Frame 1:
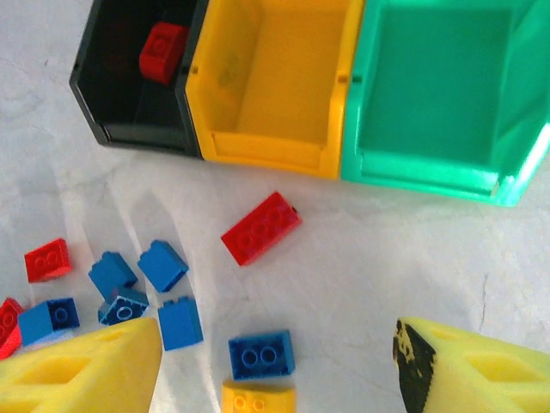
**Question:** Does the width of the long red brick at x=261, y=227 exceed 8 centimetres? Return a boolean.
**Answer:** False

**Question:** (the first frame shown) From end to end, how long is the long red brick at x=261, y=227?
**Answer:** ~6.4 centimetres.

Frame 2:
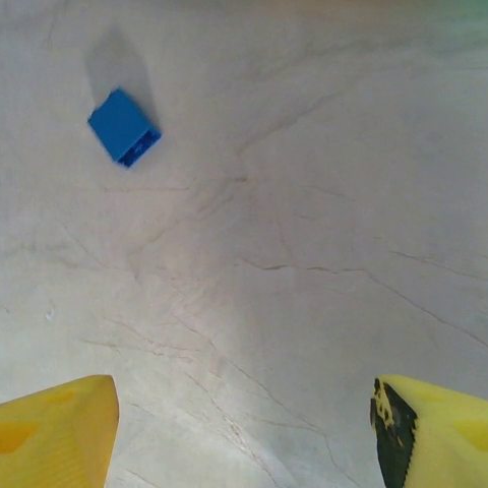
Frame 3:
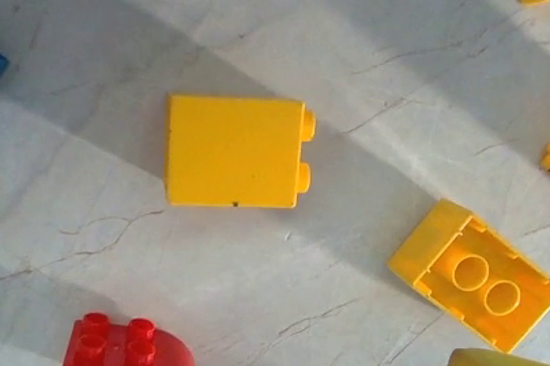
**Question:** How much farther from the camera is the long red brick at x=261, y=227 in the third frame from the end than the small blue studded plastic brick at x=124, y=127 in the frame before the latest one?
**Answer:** 4.2 centimetres.

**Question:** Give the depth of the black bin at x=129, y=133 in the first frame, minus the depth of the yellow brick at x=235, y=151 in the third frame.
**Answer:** 16.7 centimetres.

